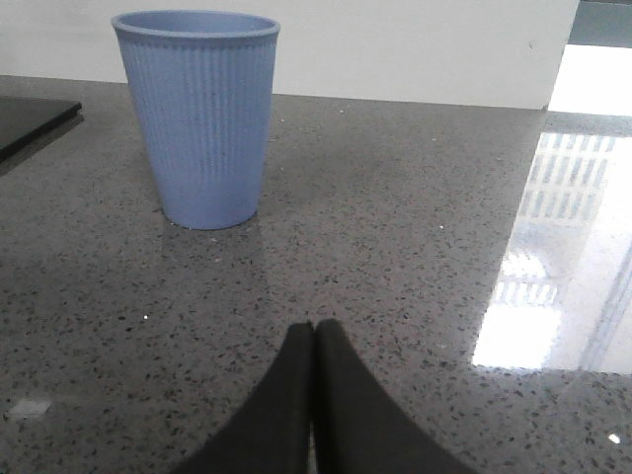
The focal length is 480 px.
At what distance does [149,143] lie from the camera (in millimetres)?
250

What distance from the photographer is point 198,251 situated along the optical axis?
0.259 metres

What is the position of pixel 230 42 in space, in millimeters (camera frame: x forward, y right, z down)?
(221, -41, -84)

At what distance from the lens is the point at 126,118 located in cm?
44.6

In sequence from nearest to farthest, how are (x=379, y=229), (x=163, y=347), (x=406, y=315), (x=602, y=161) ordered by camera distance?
(x=163, y=347) → (x=406, y=315) → (x=379, y=229) → (x=602, y=161)

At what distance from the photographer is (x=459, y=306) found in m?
0.232

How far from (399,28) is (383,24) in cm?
1.7

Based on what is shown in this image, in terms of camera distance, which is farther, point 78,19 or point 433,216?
point 78,19

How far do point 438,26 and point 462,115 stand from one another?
10.0 centimetres

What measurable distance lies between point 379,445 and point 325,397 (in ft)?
0.061

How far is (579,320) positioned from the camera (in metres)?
0.228

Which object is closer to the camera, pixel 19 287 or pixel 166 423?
pixel 166 423

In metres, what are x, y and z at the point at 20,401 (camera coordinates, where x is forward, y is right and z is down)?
(0.171, -0.105, 0.061)

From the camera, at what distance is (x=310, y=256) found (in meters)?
0.261

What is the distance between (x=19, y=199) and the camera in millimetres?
299

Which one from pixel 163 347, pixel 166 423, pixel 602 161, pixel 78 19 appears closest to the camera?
pixel 166 423

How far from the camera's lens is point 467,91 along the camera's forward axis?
54.6cm

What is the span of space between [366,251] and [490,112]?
314 millimetres

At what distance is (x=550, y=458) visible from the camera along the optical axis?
0.163 metres

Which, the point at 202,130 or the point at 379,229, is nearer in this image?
the point at 202,130

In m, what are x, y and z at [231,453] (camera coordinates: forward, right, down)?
(0.061, -0.011, 0.029)

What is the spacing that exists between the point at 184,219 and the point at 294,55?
0.318 meters

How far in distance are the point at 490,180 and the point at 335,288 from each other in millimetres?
188
